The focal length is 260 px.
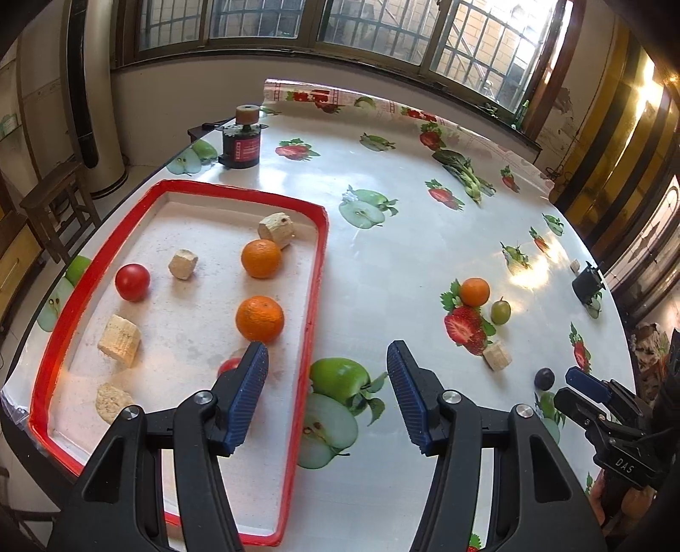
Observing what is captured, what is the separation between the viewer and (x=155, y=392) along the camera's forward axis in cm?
14.7

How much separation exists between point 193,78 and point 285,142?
131.1cm

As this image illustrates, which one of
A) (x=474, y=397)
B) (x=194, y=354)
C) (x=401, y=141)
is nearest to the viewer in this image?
(x=194, y=354)

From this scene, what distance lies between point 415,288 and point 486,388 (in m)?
0.129

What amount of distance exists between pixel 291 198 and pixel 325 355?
16.2 cm

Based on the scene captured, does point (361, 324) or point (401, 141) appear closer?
point (361, 324)

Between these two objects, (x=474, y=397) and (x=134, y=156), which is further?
(x=134, y=156)

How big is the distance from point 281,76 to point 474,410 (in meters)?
1.488

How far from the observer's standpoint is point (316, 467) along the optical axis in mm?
147

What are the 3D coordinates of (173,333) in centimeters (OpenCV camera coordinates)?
(-12.1, 4.3, 17.9)

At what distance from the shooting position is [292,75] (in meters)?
1.035

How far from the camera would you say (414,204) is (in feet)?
1.191

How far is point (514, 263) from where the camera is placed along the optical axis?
339mm

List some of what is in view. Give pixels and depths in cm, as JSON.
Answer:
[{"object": "red-rimmed tray", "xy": [316, 272], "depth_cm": 22.8}, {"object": "leafy green vegetable", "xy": [464, 173], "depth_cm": 46.5}]

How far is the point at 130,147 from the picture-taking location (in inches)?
54.65

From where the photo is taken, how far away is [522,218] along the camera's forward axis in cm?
45.7

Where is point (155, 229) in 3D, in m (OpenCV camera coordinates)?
(-0.187, -0.054, 0.238)

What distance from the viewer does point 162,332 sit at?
0.177 metres
